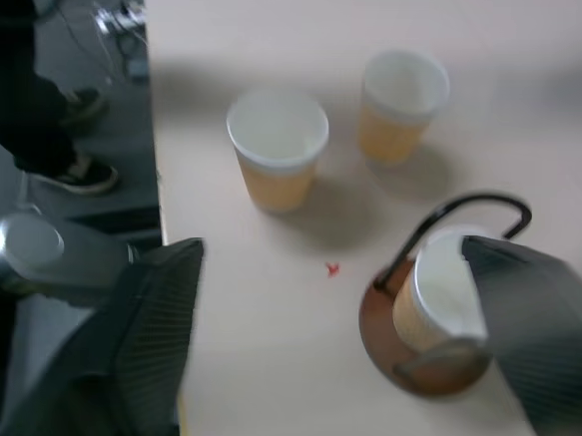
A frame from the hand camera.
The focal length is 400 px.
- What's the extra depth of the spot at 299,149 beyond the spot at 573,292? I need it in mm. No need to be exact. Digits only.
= 231
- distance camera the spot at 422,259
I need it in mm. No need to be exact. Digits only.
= 228
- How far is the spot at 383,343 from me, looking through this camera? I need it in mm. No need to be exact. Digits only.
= 295
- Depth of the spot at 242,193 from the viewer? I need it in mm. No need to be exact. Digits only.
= 356
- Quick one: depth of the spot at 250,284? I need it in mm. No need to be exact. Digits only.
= 318
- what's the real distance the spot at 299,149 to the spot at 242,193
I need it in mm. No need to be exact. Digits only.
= 82
